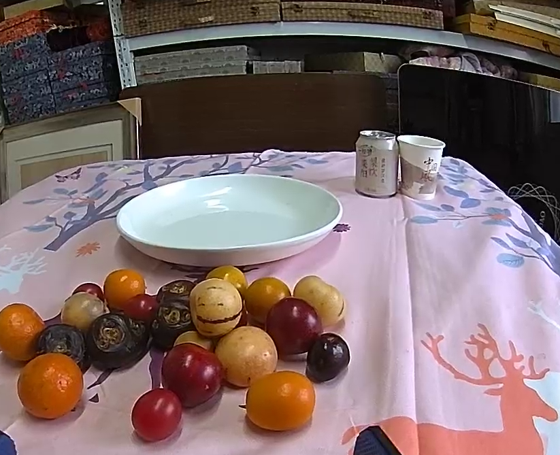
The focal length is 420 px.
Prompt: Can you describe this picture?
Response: An assortment of fruit and dark round items lies on a pink patterned tablecloth in front of a white plate, with a can and a paper cup further back and shelves behind.

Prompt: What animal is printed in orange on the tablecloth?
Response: A deer with antlers

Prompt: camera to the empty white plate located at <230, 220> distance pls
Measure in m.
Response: 0.517 metres

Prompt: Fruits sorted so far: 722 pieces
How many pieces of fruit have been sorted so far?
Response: So far, 722 pieces of fruit have been sorted.

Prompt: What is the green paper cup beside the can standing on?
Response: The cup is white and brown rather than green, and it stands on the table's pink cloth.

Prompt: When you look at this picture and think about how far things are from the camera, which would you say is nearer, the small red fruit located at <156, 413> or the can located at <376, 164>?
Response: the small red fruit

